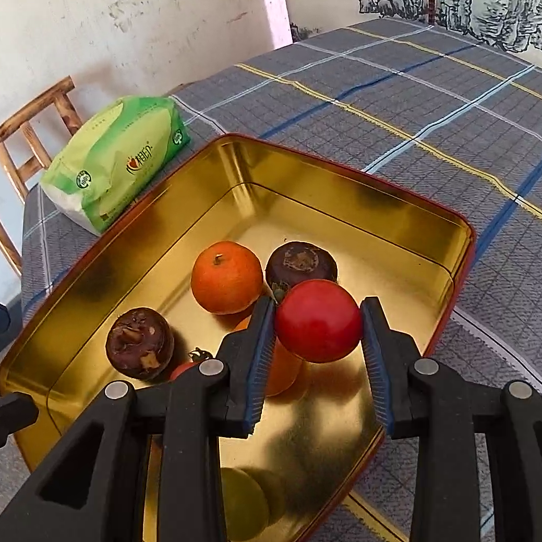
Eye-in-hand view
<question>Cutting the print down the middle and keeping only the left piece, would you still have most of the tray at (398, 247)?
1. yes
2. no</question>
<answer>2. no</answer>
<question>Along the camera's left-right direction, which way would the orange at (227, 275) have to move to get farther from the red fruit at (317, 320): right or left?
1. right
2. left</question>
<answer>2. left</answer>
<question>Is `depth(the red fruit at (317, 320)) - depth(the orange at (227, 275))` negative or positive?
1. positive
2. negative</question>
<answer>2. negative</answer>
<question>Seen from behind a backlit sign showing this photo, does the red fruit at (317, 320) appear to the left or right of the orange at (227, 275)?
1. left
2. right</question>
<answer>1. left</answer>
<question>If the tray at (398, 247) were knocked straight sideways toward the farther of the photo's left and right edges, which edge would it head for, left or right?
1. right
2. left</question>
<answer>2. left</answer>
